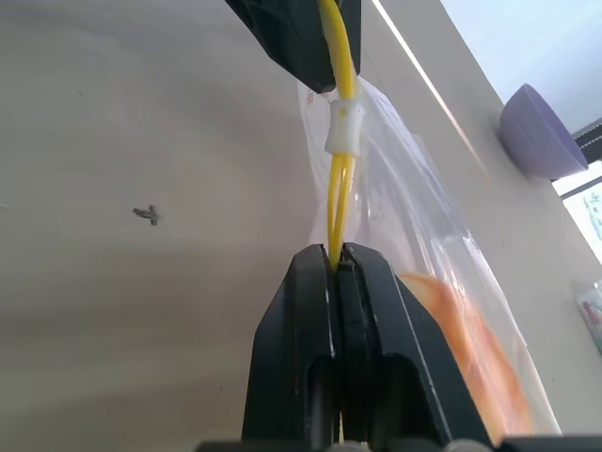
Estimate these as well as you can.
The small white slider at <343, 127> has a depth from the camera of 8.8 centimeters.
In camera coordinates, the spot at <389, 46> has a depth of 38.6 centimeters.
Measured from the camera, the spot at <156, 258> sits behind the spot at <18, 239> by 2.2 centimeters.
